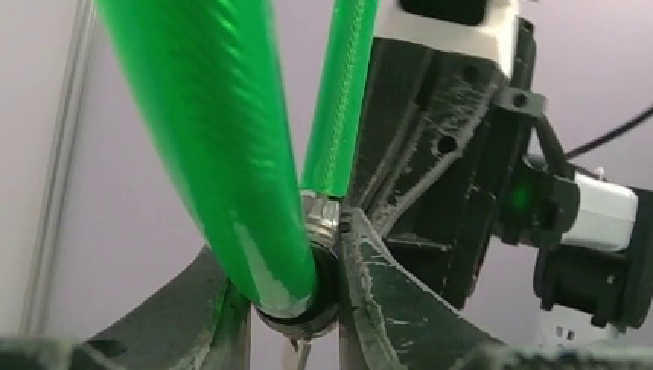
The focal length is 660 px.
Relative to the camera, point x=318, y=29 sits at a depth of 95.7 centimetres.
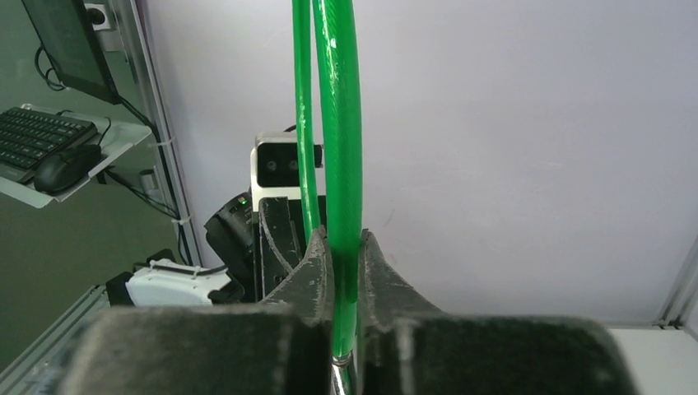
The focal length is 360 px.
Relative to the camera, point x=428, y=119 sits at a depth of 61.0 centimetres.
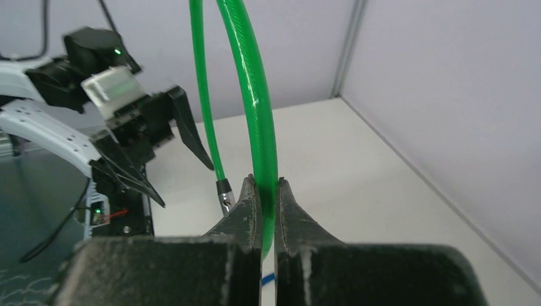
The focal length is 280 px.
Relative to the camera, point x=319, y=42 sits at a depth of 91.4 centimetres.
